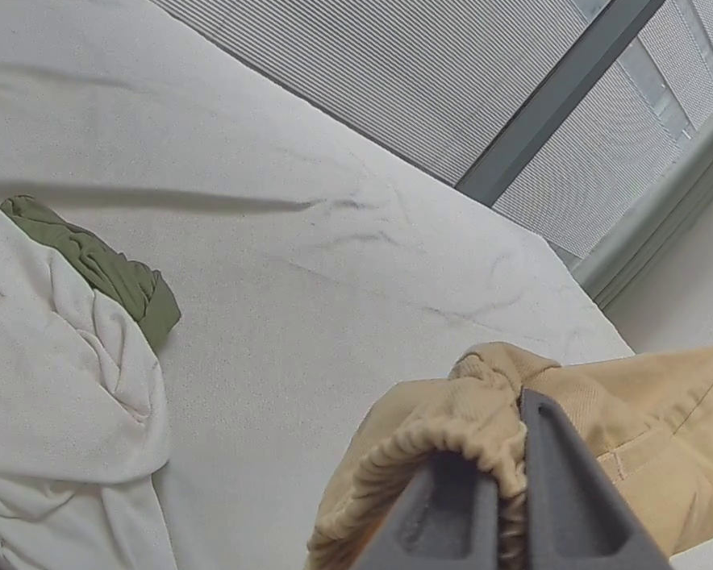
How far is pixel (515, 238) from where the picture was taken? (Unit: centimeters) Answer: Roughly 133.6 cm from the viewpoint.
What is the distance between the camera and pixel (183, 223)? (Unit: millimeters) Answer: I'd say 475 mm.
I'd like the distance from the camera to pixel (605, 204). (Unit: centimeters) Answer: I'd say 159.7 cm.
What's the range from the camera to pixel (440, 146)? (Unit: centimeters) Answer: Maybe 139.7 cm.
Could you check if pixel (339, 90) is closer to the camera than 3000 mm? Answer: yep
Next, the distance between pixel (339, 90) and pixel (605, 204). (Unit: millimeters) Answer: It's about 1249 mm.
